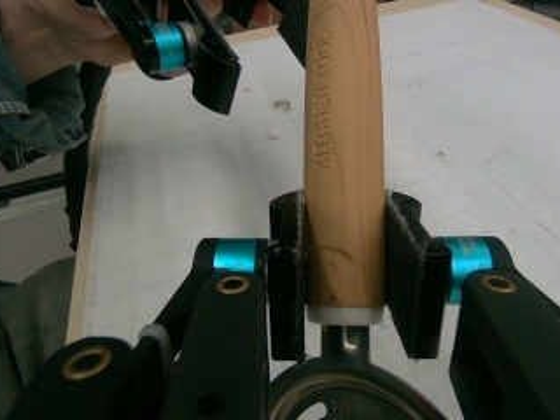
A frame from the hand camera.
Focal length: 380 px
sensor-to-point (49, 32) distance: 241mm
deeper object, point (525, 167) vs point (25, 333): Point (25, 333)
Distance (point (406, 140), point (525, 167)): 87mm
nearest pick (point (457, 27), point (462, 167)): Point (462, 167)
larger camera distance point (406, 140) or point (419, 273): Point (406, 140)
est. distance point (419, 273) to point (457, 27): 494mm
